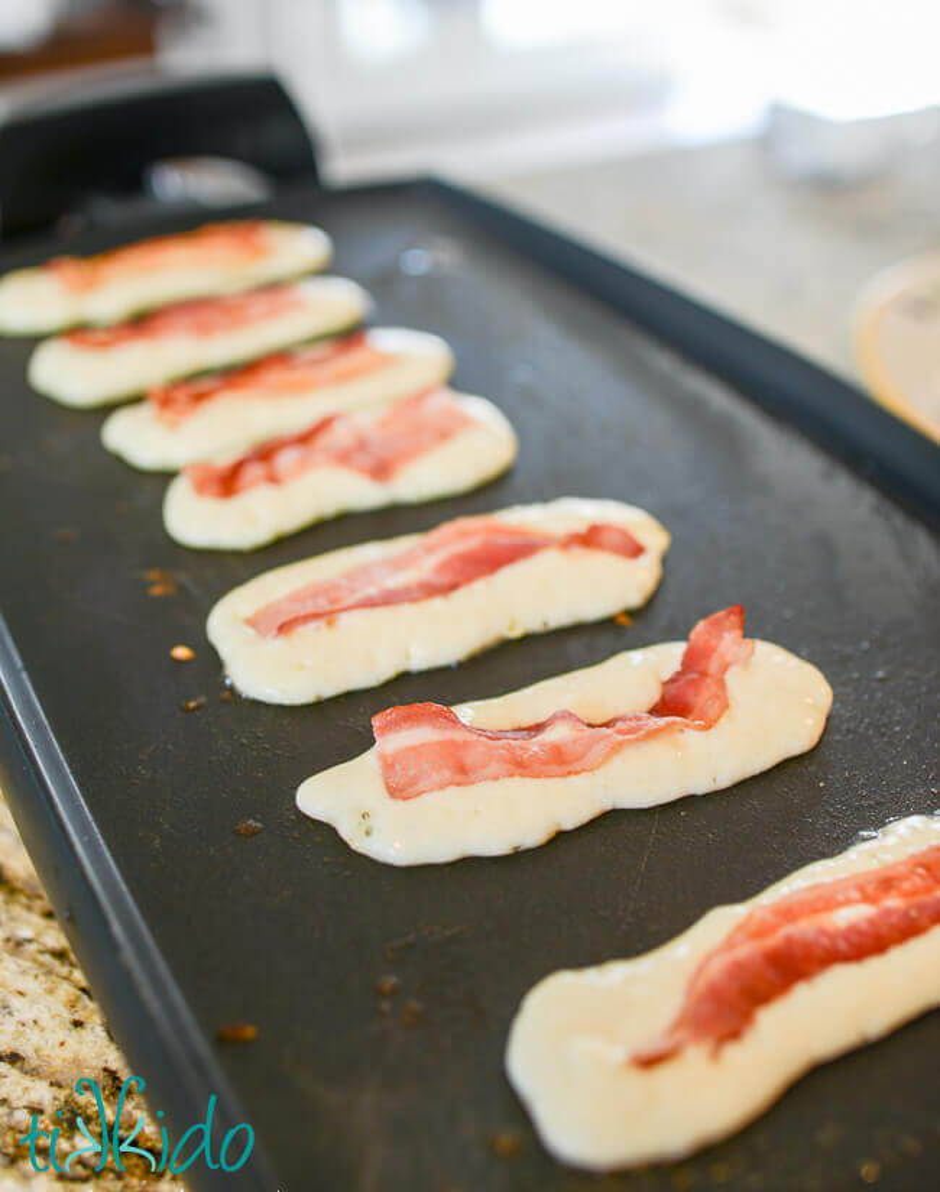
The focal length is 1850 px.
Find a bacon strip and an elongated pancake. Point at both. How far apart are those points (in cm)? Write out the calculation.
Bacon strip: at (430, 569), depth ≈ 50.6 cm
Elongated pancake: at (574, 750), depth ≈ 44.7 cm
Offset across the image ≈ 5.7 cm
Depth offset = 50.6 - 44.7 = 5.9 cm
Straight-line distance = sqrt(offset across the image^2 + depth offset^2) = sqrt(5.7^2 + 5.9^2) = 8.2 cm
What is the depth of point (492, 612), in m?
0.498
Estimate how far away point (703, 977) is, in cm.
39.8
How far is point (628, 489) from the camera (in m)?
0.550
